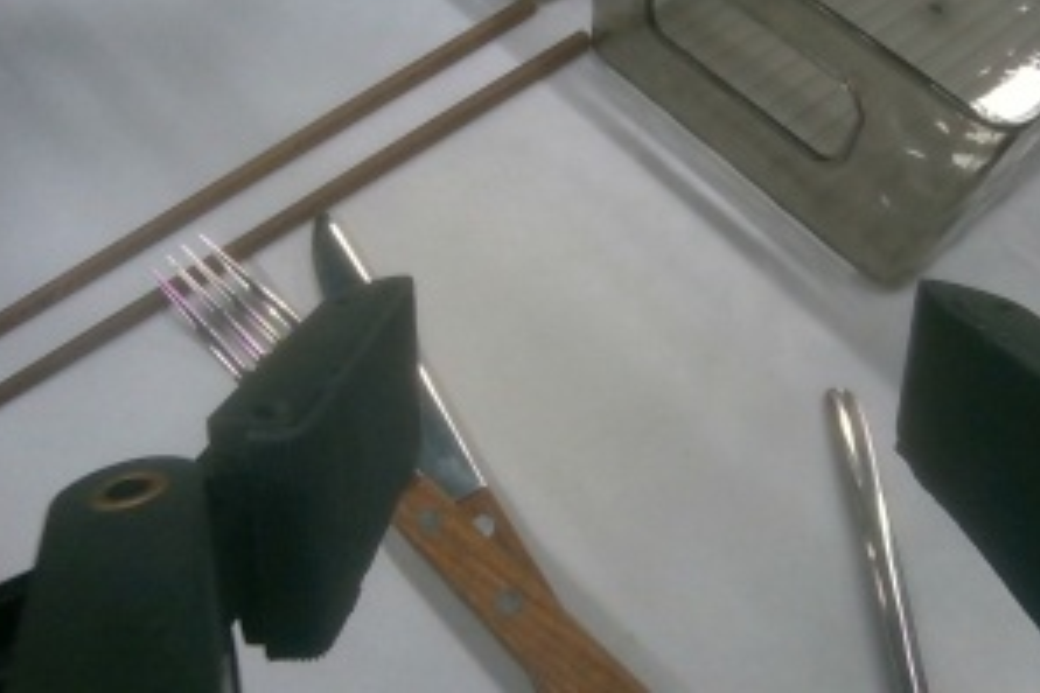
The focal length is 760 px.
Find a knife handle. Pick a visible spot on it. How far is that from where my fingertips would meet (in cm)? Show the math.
Where the fingertips would meet: at (650, 317), depth ≈ 11.2 cm
Knife handle: at (495, 579), depth ≈ 17.1 cm
Forward = object depth - fingertip depth = 17.1 - 11.2 = 5.9 cm
Right of the fingertips ≈ -3.0 cm
Down from the fingertips ≈ 6.2 cm
Total distance = √(forward² + right² + down²) = √(5.9² + (-3.0)² + 6.2²) = 9.1 cm
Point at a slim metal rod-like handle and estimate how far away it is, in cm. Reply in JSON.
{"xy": [842, 400], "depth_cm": 21.9}
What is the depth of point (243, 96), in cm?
27.8
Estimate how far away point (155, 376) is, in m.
0.217
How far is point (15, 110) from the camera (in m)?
0.270
